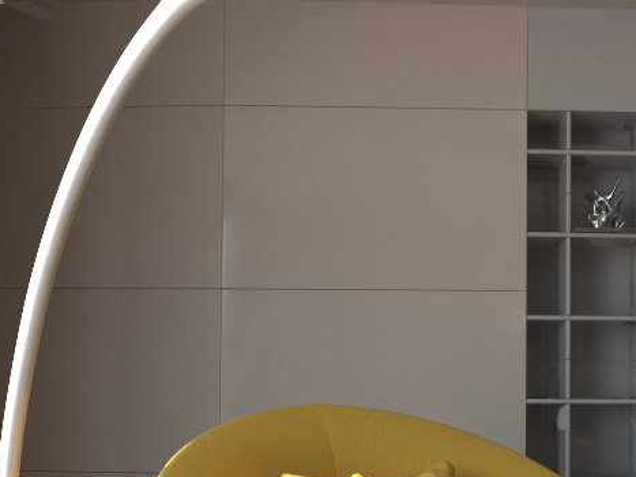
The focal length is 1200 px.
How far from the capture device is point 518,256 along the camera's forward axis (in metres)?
4.54

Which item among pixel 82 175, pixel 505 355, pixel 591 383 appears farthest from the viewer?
pixel 591 383

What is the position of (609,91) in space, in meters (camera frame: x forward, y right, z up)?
(4.59, 1.13, 0.57)

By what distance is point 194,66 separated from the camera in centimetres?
471

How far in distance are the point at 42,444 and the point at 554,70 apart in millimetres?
2432

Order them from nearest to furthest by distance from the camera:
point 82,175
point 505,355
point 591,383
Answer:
1. point 82,175
2. point 505,355
3. point 591,383

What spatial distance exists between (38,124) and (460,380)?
190cm

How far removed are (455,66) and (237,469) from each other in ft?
7.29

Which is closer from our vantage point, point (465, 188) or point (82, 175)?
point (82, 175)

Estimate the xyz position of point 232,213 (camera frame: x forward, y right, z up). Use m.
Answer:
(4.62, -0.32, 0.09)

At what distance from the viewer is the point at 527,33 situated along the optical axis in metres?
4.63

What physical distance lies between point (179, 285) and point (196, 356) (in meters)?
0.28

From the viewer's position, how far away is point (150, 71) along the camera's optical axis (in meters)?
4.75

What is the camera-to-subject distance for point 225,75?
4.68m

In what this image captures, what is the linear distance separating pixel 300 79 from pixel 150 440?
4.86ft

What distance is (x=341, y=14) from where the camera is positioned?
4680mm

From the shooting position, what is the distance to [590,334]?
191 inches

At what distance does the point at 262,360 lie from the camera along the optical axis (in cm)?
456

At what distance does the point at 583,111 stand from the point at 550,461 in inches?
56.1

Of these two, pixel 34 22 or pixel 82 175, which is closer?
pixel 82 175

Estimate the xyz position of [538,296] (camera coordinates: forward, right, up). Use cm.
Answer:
(488, 91, -24)

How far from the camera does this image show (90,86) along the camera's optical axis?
4.79 metres

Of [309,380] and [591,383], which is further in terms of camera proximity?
[591,383]
